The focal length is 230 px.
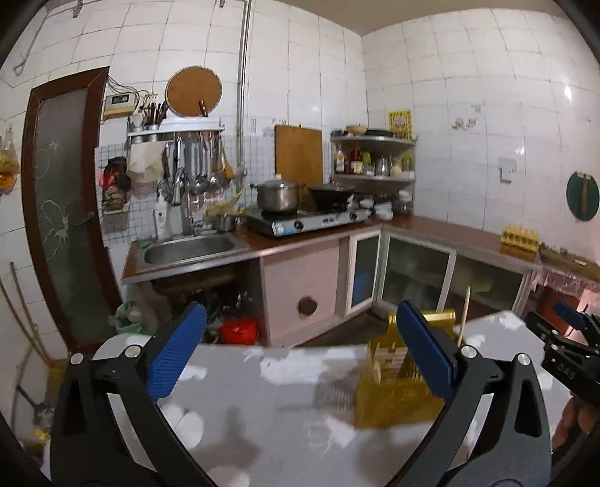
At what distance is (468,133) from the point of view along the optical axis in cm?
129.7

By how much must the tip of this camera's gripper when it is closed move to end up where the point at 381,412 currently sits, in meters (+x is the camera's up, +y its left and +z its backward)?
(-0.191, -0.106, -0.095)

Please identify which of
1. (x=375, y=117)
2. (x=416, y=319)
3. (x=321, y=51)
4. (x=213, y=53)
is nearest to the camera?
(x=416, y=319)

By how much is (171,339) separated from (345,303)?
1506 mm

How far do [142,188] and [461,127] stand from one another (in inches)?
89.49

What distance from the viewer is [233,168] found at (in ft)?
4.611

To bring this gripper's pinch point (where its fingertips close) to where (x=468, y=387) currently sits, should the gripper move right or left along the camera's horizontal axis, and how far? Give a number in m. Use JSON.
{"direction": "right", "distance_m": 0.053}

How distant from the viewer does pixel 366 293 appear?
5.354 feet

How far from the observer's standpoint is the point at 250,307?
1.243 m

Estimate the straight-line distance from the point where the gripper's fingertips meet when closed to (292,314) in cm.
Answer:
123.3

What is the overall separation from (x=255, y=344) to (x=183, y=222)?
845 mm

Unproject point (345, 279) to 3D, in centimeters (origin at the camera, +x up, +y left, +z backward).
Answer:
(-25.8, -28.9, -144.7)

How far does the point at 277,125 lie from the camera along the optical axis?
1518mm

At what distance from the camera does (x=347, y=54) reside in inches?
68.22

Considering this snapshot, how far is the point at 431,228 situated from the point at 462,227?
326mm

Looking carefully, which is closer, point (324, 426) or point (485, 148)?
point (324, 426)

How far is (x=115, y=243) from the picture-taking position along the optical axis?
1.066m

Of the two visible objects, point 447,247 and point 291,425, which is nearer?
point 291,425

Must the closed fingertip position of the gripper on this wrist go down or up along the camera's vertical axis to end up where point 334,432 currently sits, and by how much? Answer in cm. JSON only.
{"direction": "down", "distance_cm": 24.3}

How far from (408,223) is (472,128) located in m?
0.955

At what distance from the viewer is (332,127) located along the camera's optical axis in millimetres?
1822

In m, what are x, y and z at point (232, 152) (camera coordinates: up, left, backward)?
(0.557, 0.436, -1.384)

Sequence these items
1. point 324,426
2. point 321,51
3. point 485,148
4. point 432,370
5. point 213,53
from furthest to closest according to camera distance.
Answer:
point 321,51
point 485,148
point 213,53
point 324,426
point 432,370

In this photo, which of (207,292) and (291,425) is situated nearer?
(291,425)

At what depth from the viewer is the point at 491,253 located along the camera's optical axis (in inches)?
36.12

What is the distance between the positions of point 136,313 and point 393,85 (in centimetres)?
264.5

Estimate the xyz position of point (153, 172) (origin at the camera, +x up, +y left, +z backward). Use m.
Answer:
(0.358, 0.782, -1.030)
